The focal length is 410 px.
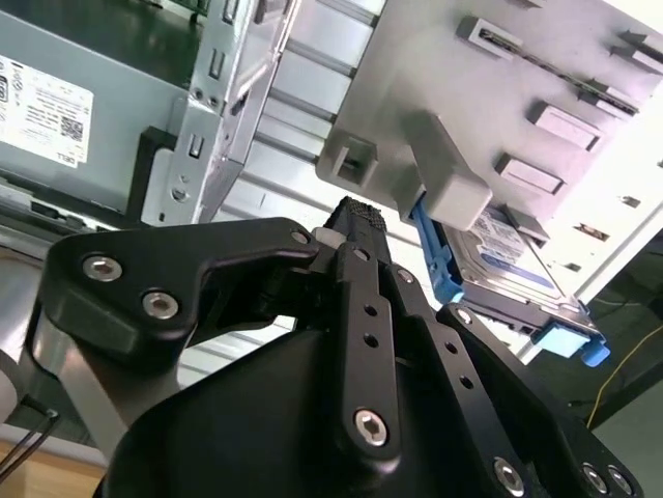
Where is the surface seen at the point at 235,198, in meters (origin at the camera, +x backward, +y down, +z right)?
(-0.388, -0.045, -0.089)

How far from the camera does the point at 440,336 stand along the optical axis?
101mm

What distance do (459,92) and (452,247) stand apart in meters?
0.137

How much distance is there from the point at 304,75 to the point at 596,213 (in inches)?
11.66

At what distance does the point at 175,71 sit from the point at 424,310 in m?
0.169

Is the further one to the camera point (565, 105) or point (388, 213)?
point (388, 213)

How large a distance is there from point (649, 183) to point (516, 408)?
1.211ft

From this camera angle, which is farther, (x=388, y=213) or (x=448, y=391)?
(x=388, y=213)

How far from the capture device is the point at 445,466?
73mm

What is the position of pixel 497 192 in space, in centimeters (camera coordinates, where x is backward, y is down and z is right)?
(-36.4, -4.7, 14.9)

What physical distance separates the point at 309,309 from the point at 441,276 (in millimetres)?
152

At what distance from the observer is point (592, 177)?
363 millimetres

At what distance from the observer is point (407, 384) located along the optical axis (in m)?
0.089

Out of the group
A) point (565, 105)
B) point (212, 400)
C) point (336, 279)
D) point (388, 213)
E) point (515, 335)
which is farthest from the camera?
point (515, 335)

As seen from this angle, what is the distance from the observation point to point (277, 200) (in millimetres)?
388

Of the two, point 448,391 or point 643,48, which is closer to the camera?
point 448,391

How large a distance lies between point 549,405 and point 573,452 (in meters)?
0.014

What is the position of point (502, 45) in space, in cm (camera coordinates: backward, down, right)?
(-28.5, -14.1, 12.1)

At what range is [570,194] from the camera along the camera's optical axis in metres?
0.366

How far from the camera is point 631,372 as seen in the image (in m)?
1.629

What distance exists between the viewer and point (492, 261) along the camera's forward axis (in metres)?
0.270

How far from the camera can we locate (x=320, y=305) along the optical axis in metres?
0.113

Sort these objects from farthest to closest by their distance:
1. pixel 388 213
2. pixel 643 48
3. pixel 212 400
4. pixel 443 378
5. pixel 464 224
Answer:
1. pixel 388 213
2. pixel 643 48
3. pixel 464 224
4. pixel 443 378
5. pixel 212 400
